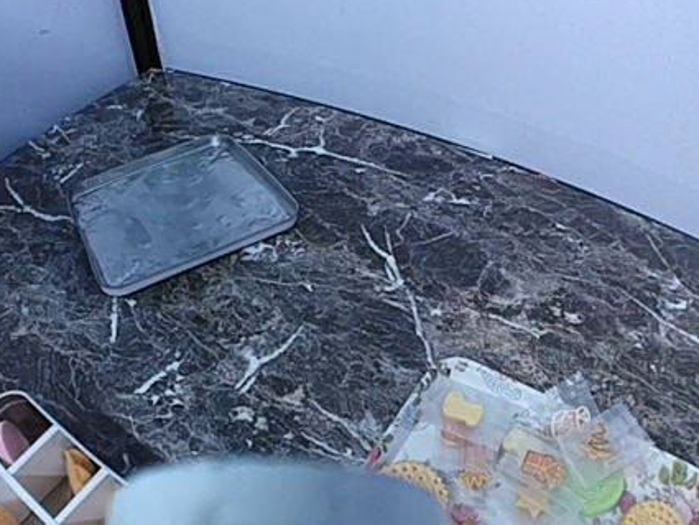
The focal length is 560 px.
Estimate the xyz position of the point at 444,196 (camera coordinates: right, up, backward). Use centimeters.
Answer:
(8.9, 6.2, -52.1)

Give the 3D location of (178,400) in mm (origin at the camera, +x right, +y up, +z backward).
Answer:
(-115, -93, -359)

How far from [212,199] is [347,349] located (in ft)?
0.71

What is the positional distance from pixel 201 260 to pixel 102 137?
0.29m

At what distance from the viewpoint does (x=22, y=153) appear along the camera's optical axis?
612 millimetres

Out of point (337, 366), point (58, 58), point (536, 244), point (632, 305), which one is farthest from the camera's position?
point (58, 58)

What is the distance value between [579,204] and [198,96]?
478 millimetres

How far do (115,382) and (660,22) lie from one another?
1.757 ft

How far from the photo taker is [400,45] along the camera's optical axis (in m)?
0.58

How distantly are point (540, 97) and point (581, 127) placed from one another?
50mm

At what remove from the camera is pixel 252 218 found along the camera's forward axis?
49.7 cm

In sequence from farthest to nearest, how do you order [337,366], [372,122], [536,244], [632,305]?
[372,122] → [536,244] → [632,305] → [337,366]

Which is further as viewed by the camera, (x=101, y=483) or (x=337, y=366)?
(x=337, y=366)

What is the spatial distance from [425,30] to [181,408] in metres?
0.44

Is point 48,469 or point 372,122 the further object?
point 372,122

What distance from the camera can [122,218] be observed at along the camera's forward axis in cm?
50.0

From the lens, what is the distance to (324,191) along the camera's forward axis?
1.730ft

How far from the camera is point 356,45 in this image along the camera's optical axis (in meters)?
0.61

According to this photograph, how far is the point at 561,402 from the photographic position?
0.33 metres

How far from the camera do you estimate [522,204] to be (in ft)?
1.69

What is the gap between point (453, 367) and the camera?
36.4 cm

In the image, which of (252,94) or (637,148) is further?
(252,94)

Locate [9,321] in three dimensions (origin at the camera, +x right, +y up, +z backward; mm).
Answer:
(-284, -46, -409)
